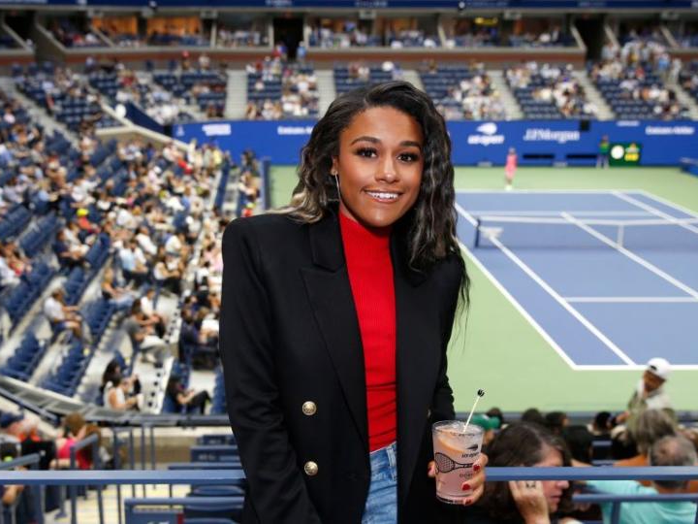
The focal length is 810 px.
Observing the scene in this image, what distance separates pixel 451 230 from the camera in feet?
8.94

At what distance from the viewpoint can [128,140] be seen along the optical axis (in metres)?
29.5

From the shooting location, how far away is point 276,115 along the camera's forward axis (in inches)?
1325

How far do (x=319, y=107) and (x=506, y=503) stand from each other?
113 ft

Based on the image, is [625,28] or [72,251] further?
[625,28]

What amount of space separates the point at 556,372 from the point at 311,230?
37.6 ft

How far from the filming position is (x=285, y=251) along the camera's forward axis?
8.08ft

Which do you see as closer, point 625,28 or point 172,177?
point 172,177

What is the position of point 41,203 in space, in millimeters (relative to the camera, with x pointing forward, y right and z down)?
(18507, -7093, -1352)

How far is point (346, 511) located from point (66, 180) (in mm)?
19976

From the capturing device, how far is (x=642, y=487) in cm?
441

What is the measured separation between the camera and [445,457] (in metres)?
2.45

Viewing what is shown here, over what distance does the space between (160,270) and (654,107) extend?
28795 millimetres

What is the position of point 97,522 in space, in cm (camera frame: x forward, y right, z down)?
(722, -226, 234)

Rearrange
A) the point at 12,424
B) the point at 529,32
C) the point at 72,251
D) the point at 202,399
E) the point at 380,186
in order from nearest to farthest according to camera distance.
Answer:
the point at 380,186 → the point at 12,424 → the point at 202,399 → the point at 72,251 → the point at 529,32

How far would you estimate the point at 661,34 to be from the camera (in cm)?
4478

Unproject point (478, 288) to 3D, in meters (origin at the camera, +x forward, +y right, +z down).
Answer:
(17.57, 2.80, 0.58)

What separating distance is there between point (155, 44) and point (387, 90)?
40966 mm

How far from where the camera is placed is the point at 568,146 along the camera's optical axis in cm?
3362

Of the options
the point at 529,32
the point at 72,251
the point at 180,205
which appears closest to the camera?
the point at 72,251

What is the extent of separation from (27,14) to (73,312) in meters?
32.3

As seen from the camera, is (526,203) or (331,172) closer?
(331,172)

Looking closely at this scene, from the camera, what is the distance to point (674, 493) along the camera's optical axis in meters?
4.17
